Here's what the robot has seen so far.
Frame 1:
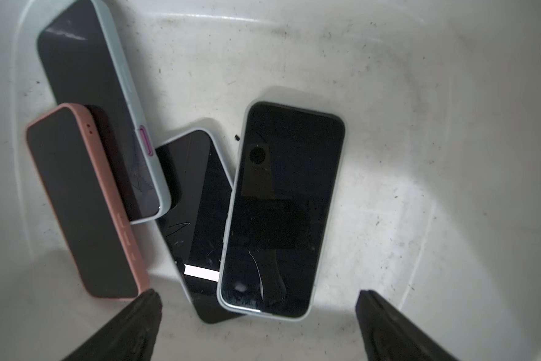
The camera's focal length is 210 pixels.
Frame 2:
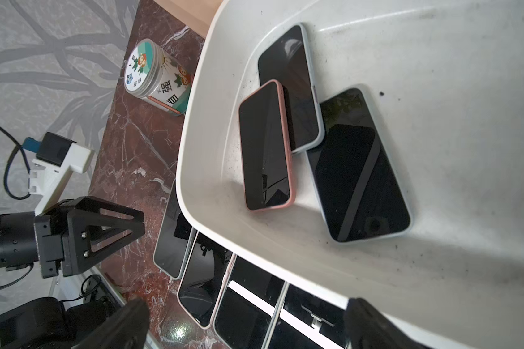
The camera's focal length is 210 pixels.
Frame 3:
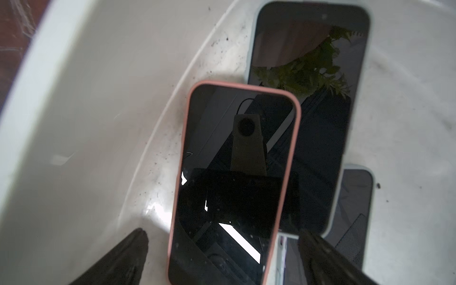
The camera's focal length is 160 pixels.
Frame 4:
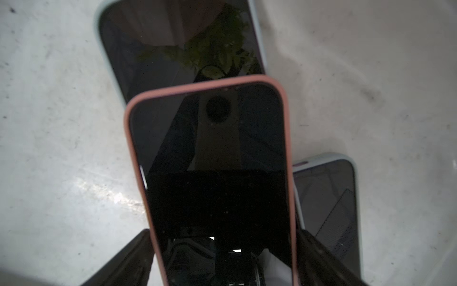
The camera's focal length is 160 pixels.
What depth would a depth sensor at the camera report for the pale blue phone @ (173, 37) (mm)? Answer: 77mm
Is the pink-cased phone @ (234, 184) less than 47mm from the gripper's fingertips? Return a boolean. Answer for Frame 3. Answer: true
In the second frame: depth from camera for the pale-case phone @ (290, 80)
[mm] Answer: 253mm
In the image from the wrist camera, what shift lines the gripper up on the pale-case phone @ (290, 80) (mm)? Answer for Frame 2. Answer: right 50mm, up 82mm
